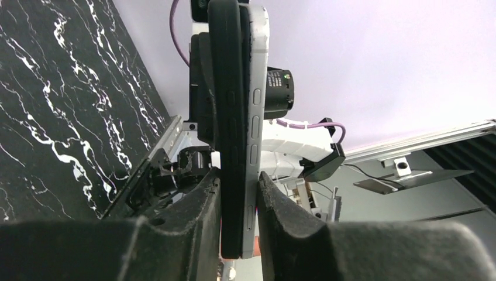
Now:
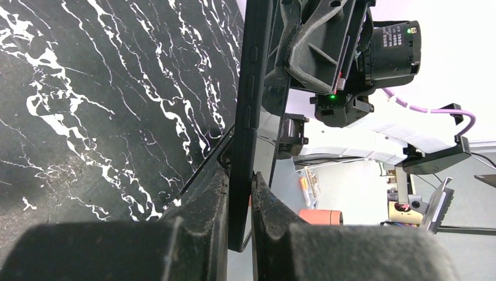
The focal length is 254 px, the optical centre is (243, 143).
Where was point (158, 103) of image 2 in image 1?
[48, 145]
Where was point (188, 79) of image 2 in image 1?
[85, 120]
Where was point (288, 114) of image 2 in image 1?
[194, 147]
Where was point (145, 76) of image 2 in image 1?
[30, 117]
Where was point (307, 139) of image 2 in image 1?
[215, 167]
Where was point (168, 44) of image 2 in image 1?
[59, 82]
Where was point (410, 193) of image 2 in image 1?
[313, 207]
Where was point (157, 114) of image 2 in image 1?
[47, 158]
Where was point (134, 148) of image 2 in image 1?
[16, 200]
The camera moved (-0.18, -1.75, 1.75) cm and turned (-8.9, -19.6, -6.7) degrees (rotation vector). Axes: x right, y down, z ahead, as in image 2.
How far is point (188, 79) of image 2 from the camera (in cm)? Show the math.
Match in image 1: (85, 120)
Lens distortion: small
Without the rotation = (85, 120) rotated by (8.9, 19.6, 6.7) degrees = (190, 73)
Parallax in y = 73 - 79 = -6 px, too small to triangulate
Depth ≈ 45.2 cm
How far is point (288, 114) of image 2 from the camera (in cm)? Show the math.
Match in image 1: (194, 147)
Lens distortion: small
Without the rotation = (194, 147) rotated by (8.9, 19.6, 6.7) degrees = (284, 106)
Parallax in y = 106 - 114 = -8 px, too small to triangulate
Depth ≈ 49.4 cm
